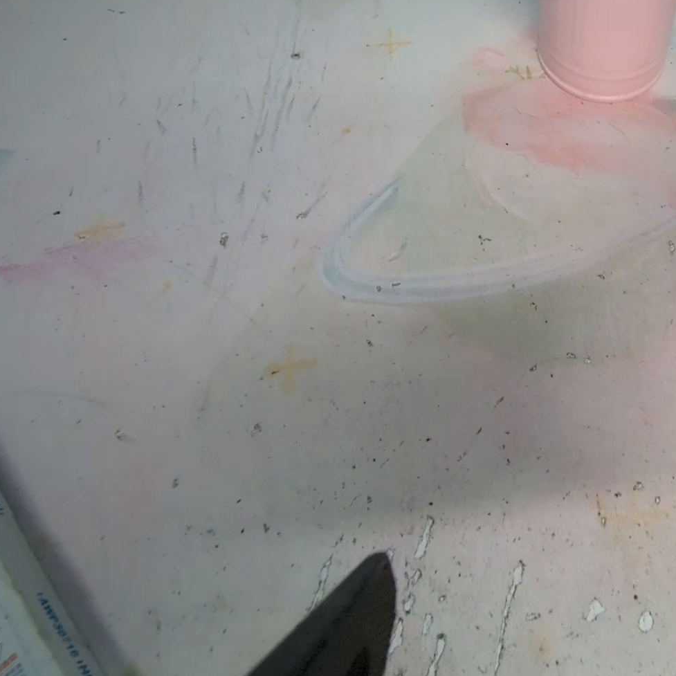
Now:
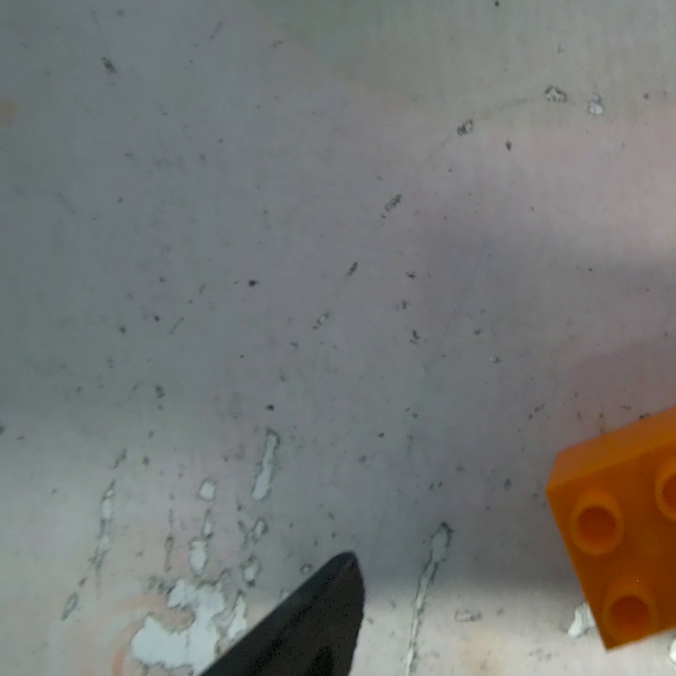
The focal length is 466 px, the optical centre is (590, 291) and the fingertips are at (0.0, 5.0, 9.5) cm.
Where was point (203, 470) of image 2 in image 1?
[388, 543]
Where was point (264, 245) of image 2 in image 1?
[436, 421]
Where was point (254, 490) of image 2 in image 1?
[416, 552]
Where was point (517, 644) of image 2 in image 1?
[560, 631]
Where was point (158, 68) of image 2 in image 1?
[393, 344]
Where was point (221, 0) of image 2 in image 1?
[427, 318]
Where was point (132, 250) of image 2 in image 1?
[366, 426]
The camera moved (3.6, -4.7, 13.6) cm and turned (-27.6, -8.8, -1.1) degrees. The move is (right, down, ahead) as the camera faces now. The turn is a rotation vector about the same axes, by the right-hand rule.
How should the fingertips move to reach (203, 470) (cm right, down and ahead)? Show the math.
Match in image 1: (388, 543)
Lens distortion: small
Without the rotation = (388, 543) rotated by (27.6, 8.8, 1.1) degrees = (485, 289)
Parallax in x = 485 - 203 = 282 px
Pixels from centre = 485 - 590 = -105 px
Depth = (focal length * move right - pixels from centre * move ahead) / parallax = (466 * 3.6 - (-105) * 13.6) / 282 = (1677.6 - (-1428)) / 282 = 3105.6 / 282 = 11.0 cm
Right of the camera ≈ -9.1 cm
Down from the camera ≈ 3.9 cm
From the fingertips = (right, down, depth) - fingertips = (-9.1, 3.9, 11.0) - (0.0, 5.0, 9.5) = (-9.1, -1.1, 1.5) cm
If I closed now, would that point be between the fingertips? no
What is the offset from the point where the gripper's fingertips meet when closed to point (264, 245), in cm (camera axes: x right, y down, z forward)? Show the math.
Match in image 1: (436, 421)
Lens distortion: small
Without the rotation = (436, 421) rotated by (27.6, 8.8, 1.1) degrees = (515, 189)
Parallax in x = 515 - 264 = 251 px
Pixels from centre = 515 - 590 = -75 px
Depth = (focal length * move right - pixels from centre * move ahead) / parallax = (466 * 3.6 - (-75) * 13.6) / 251 = (1677.6 - (-1020)) / 251 = 2697.6 / 251 = 10.7 cm
Right of the camera = (x - centre x) * depth / focal length = (264 - 590) * 10.7 / 466 = -7.5 cm
Down from the camera = (y - centre y) * depth / focal length = (245 - 291) * 10.7 / 466 = -1.1 cm
From the fingertips = (right, down, depth) - fingertips = (-7.5, -1.1, 10.7) - (0.0, 5.0, 9.5) = (-7.5, -6.1, 1.2) cm
If I closed now, would that point be between the fingertips? no
